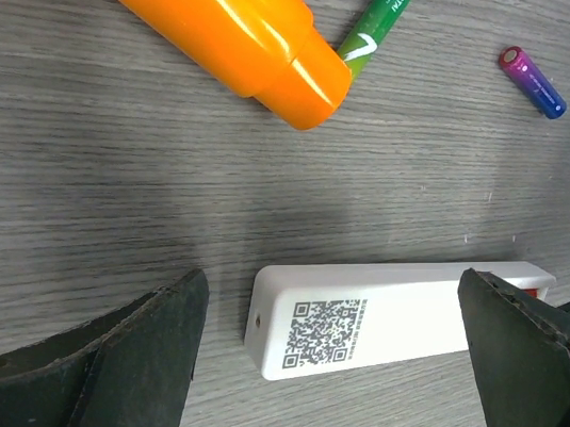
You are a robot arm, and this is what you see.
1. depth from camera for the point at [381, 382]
8.1 inches
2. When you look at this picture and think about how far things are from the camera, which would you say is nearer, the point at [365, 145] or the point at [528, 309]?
the point at [528, 309]
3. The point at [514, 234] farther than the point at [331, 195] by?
1.9 inches
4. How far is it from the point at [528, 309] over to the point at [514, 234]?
5.3 inches
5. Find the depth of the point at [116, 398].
3.6 inches
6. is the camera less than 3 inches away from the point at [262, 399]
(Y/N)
N
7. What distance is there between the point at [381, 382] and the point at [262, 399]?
2.3 inches
